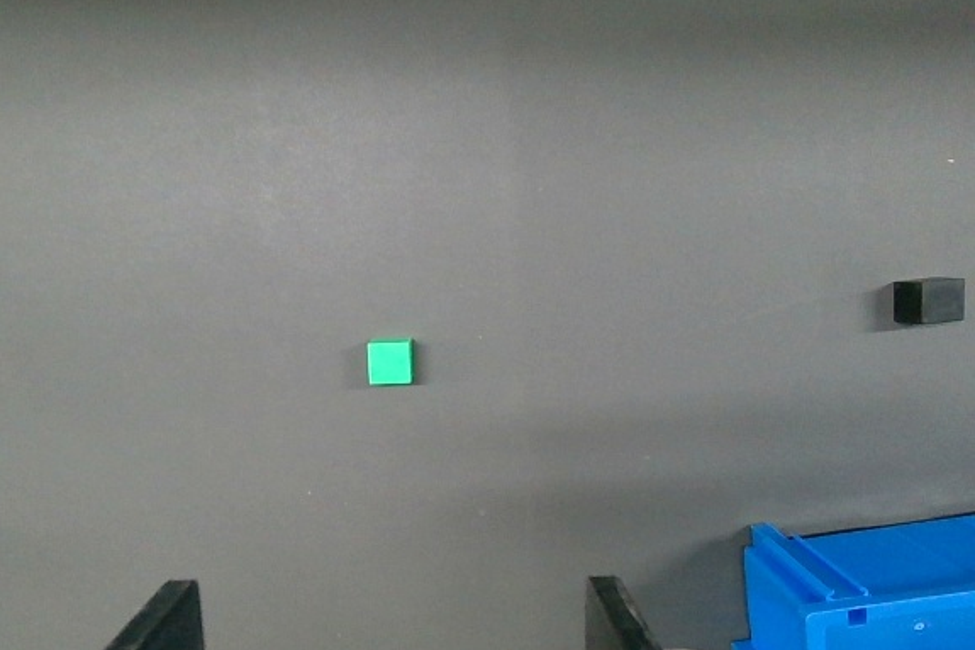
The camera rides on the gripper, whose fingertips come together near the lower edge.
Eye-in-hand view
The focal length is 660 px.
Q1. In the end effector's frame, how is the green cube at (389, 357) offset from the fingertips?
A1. 0.031 m to the left, 0.042 m up, 0.394 m forward

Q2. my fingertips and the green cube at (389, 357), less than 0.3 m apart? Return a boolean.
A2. false

